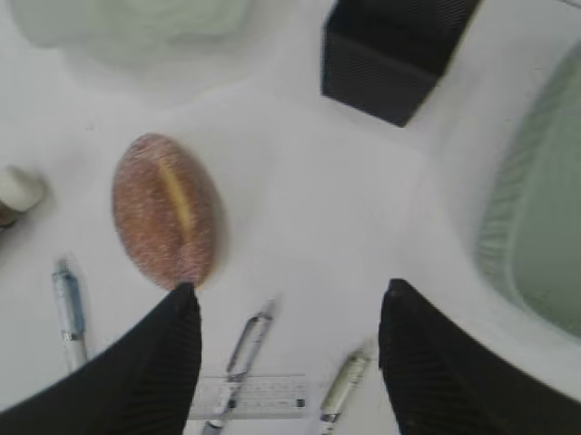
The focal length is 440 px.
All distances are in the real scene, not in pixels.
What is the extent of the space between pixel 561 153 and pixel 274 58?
226 millimetres

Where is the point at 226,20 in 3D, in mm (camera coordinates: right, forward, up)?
(-53, 359, 144)

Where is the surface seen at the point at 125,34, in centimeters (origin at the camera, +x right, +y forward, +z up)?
(-13.2, 35.7, 13.2)

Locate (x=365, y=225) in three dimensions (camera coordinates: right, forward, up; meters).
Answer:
(0.055, 0.337, -0.019)

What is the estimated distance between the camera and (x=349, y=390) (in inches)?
12.54

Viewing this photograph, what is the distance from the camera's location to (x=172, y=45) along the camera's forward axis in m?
0.361

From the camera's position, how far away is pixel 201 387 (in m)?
0.328

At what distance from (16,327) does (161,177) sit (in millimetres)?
181

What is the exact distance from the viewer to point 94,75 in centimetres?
36.3

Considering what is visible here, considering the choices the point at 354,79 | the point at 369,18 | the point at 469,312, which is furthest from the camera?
the point at 469,312

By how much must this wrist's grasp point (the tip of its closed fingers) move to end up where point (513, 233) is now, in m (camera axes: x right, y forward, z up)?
(0.120, 0.120, 0.008)

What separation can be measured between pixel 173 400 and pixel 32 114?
13.63 inches

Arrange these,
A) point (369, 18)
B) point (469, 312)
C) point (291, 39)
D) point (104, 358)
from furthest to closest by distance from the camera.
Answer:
point (291, 39)
point (469, 312)
point (369, 18)
point (104, 358)

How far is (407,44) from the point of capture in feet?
0.780

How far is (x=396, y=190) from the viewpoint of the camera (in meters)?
0.338

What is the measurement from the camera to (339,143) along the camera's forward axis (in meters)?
0.344

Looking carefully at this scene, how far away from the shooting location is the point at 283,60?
353 millimetres

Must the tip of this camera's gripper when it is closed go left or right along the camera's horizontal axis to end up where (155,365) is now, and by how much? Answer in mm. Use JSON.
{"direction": "left", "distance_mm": 24}

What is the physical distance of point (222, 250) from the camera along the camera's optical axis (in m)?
0.344

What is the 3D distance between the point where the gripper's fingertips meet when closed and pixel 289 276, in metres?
0.219

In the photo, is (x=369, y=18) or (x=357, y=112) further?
(x=357, y=112)

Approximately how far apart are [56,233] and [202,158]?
130 mm

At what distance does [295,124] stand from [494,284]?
0.180 m

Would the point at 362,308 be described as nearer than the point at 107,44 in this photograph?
Yes

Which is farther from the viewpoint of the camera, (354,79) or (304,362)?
(304,362)

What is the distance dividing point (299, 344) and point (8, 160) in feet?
0.901

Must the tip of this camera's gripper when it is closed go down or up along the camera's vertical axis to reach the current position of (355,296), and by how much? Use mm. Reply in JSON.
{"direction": "down", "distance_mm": 47}
